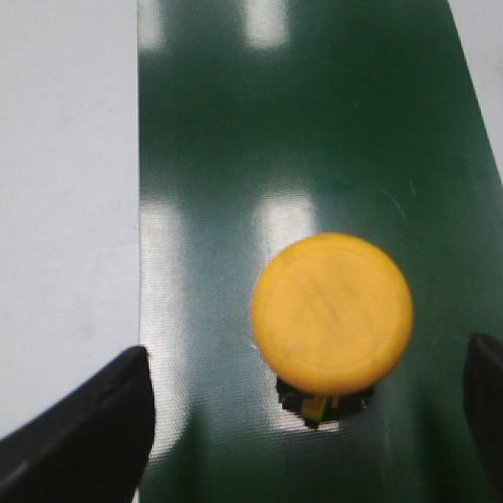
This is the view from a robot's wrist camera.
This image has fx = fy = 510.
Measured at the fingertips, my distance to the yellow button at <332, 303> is 4.0 cm.
